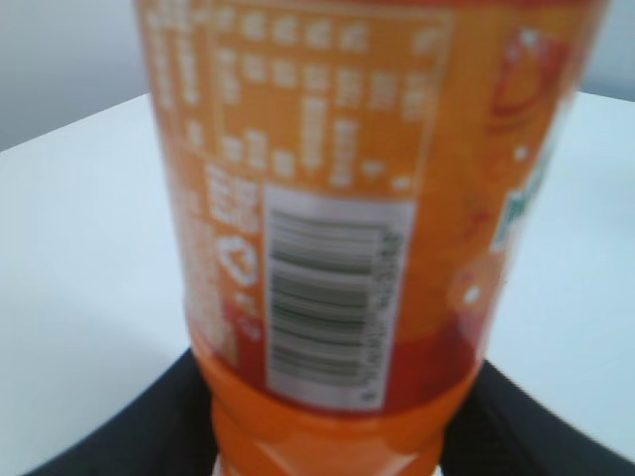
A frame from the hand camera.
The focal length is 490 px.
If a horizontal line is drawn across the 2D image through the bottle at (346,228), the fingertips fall below it.
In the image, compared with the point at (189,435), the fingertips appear higher.
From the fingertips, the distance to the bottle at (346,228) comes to 7.6 centimeters.
